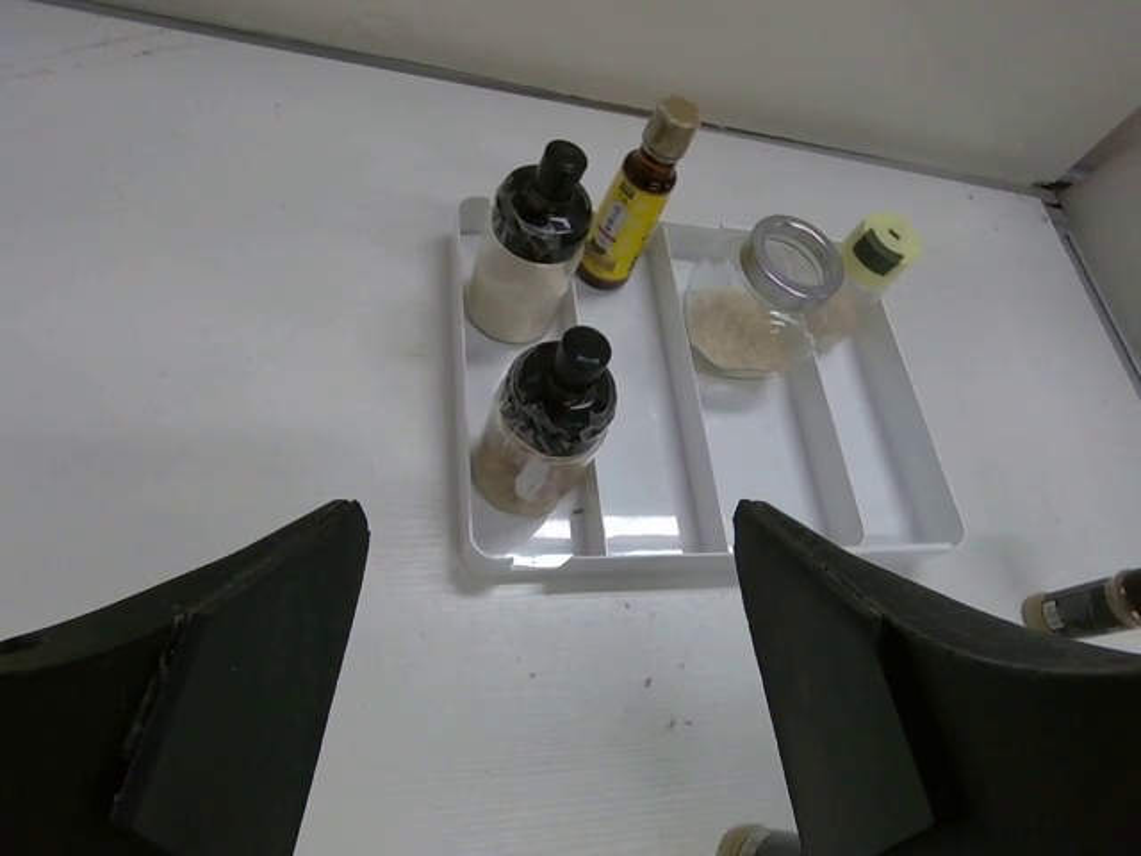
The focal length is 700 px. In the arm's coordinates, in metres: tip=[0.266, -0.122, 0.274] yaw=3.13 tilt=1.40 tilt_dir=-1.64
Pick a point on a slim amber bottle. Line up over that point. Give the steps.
Slim amber bottle: at (635, 200)
Going straight down, the gripper lands at: (422, 698)
Offset right in the image ≈ 0.098 m
Offset up in the image ≈ 0.297 m
Image right, in the arm's axes = (cos(yaw), sin(yaw)) = (cos(3.13), sin(3.13)) = (-1.000, 0.012)
Image up, in the arm's axes = (-sin(yaw), cos(yaw)) = (-0.012, -1.000)
Move = offset right × image right + offset up × image up = 0.098 × (-1.000, 0.012) + 0.297 × (-0.012, -1.000) = (-0.102, -0.296) m
Target = tip + move = (0.266, -0.122) + (-0.102, -0.296) = (0.164, -0.418) m
Distance to move = √((-0.102)² + (-0.296)²) = 0.313 m
Lined up already (within 0.02 m)? 0.313 ≥ 0.02, so no
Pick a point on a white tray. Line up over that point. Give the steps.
White tray: at (829, 444)
Going straight down, the gripper lands at: (422, 698)
Offset right in the image ≈ 0.269 m
Offset up in the image ≈ 0.179 m
Image right, in the arm's axes = (cos(yaw), sin(yaw)) = (cos(3.13), sin(3.13)) = (-1.000, 0.012)
Image up, in the arm's axes = (-sin(yaw), cos(yaw)) = (-0.012, -1.000)
Move = offset right × image right + offset up × image up = 0.269 × (-1.000, 0.012) + 0.179 × (-0.012, -1.000) = (-0.271, -0.176) m
Target = tip + move = (0.266, -0.122) + (-0.271, -0.176) = (-0.005, -0.298) m
Distance to move = √((-0.271)² + (-0.176)²) = 0.323 m
Lined up already (within 0.02 m)? 0.323 ≥ 0.02, so no
